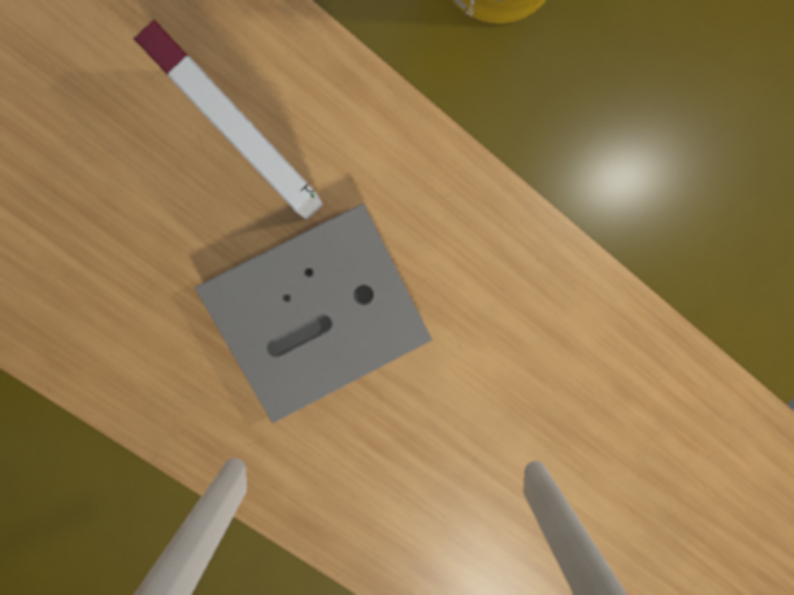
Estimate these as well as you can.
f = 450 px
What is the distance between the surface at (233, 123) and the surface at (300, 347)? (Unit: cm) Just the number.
10.4
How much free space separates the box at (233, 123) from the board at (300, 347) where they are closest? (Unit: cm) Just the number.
0.6
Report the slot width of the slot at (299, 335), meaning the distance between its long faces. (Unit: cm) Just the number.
0.9
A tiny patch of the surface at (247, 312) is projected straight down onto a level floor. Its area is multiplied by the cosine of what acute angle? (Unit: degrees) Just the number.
0
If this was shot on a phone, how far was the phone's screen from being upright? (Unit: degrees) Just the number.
82
